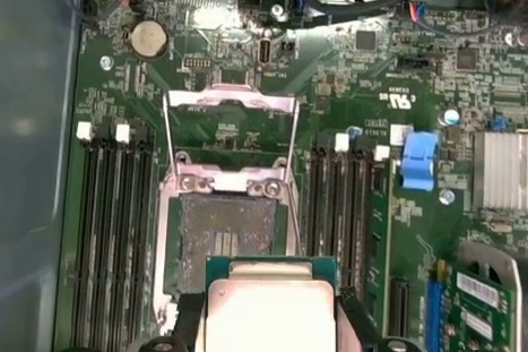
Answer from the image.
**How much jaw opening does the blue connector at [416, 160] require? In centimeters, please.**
About 1.8 centimeters.

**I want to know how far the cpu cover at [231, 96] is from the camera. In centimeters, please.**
The cpu cover at [231, 96] sits about 25.0 centimeters away.

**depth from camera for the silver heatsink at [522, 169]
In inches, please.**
It's 9.4 inches away.

